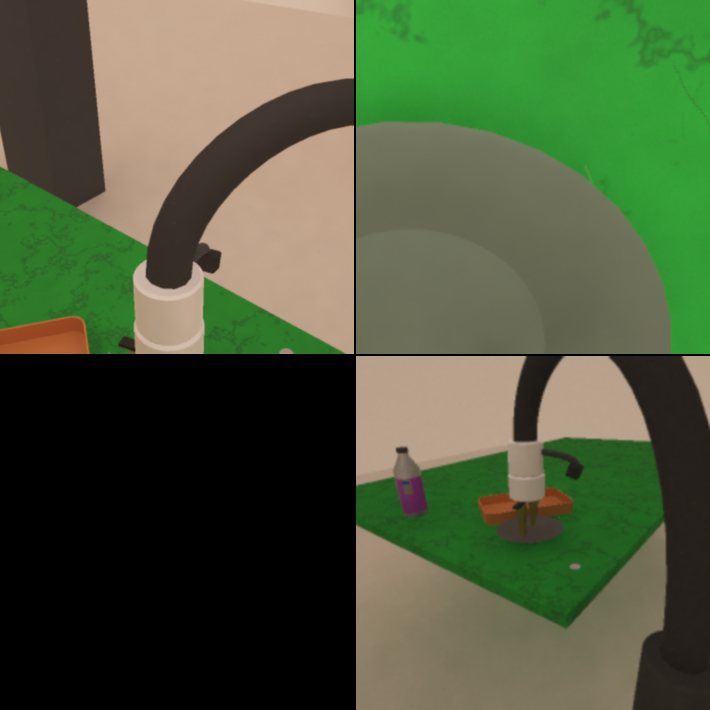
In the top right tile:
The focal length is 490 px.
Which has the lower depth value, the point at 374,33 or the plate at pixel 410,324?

The point at 374,33.

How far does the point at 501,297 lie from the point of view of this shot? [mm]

156 mm.

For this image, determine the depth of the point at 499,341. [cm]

16.0 cm.

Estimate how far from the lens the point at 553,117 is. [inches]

5.8 in.

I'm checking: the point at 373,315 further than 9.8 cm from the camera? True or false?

True.

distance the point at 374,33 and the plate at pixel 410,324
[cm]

8.9 cm.

